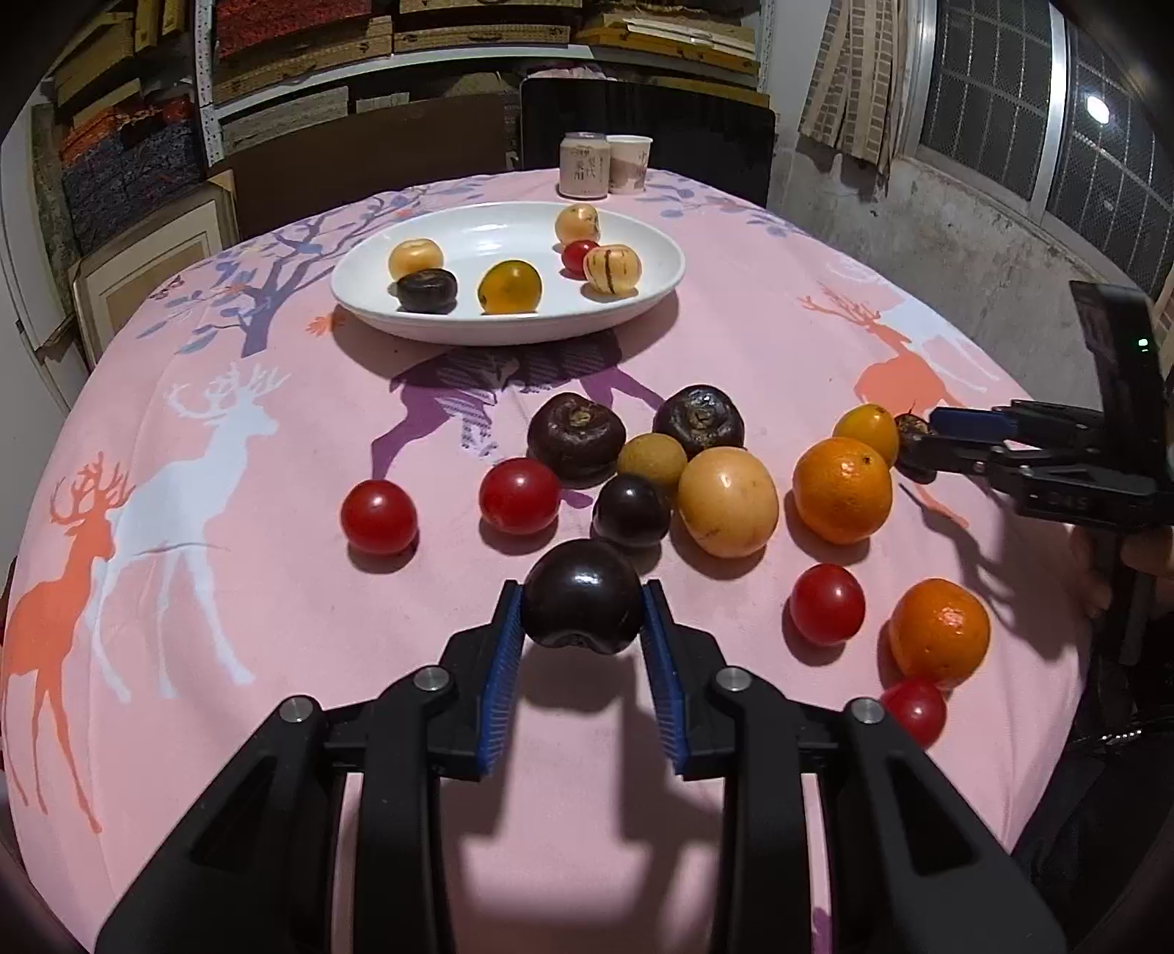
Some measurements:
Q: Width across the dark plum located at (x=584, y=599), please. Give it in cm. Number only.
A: 3.1
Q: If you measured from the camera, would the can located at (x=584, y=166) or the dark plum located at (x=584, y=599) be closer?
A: dark plum
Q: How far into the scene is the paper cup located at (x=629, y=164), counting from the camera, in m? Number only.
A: 0.493
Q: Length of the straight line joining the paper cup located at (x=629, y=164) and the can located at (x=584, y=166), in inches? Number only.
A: 2.9
